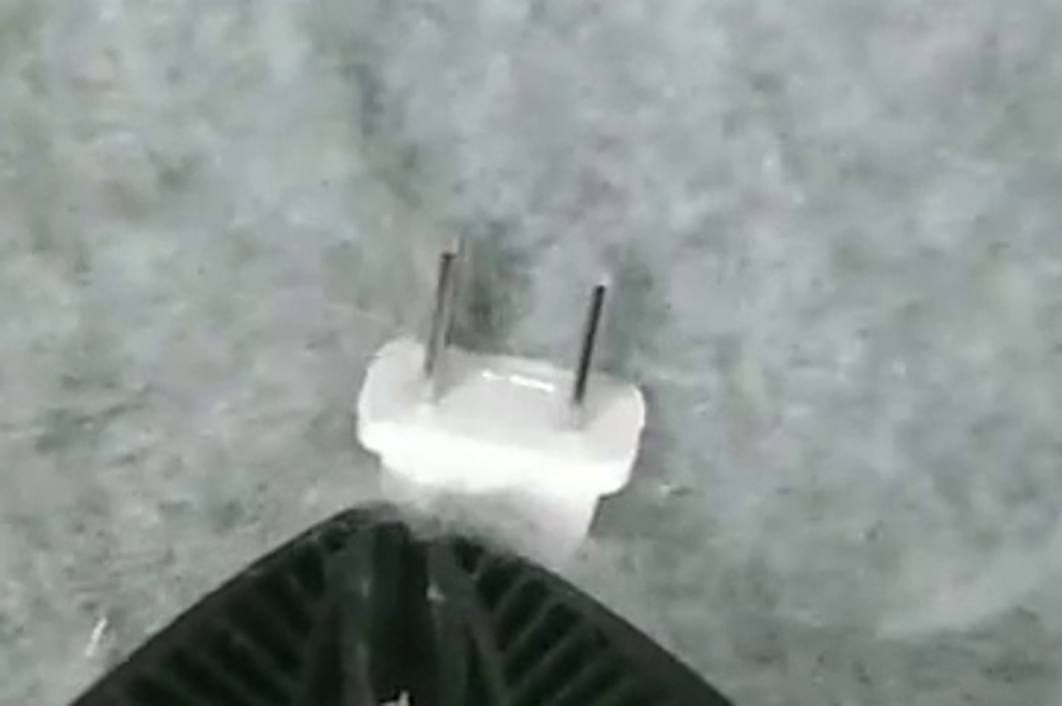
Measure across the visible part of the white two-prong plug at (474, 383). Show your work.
Actual size ~ 2.5 cm
Opposite edges: (387, 347), (638, 450)
Apparent size = sqrt((638 - 387)**2 + (450 - 347)**2) = 271 px
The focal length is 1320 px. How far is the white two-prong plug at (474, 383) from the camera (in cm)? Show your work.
Depth = focal length * actual size / apparent size = 1320 * 2.5 / 271 = 12.2 cm
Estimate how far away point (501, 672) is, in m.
0.106
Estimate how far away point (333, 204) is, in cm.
11.5
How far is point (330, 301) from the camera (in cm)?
12.0
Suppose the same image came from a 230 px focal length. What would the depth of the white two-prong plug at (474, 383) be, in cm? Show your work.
Depth = focal length * actual size / apparent size = 230 * 2.5 / 271 = 2.1 cm
